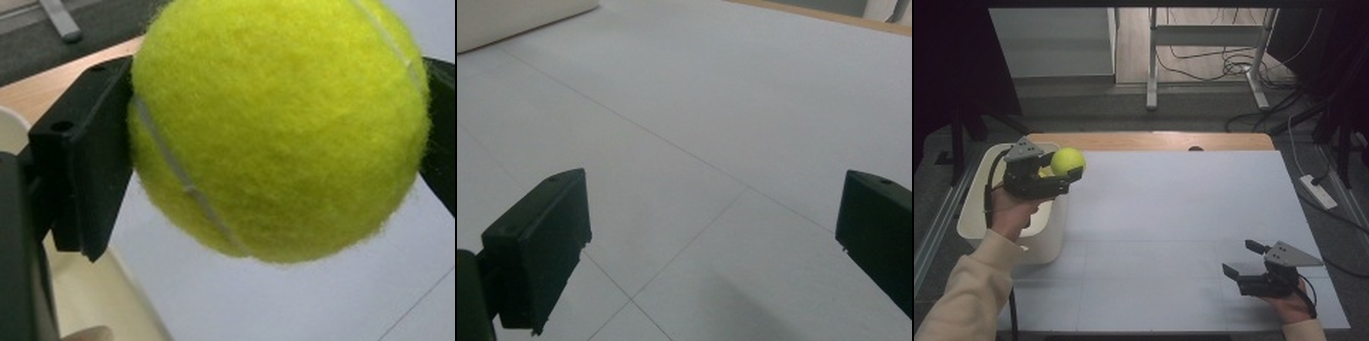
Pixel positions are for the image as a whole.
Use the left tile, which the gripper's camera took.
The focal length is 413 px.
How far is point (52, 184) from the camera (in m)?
0.079
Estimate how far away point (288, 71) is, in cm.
8.0
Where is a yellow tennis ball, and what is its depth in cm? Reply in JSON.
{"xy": [275, 106], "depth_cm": 8.0}
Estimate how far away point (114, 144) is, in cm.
9.2
